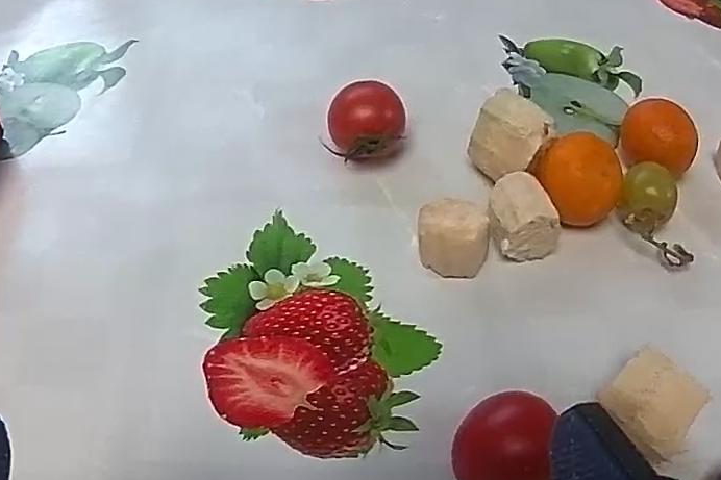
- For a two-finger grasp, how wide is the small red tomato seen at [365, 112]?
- Roughly 3.0 centimetres
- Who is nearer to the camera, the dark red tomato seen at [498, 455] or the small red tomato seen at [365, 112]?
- The dark red tomato
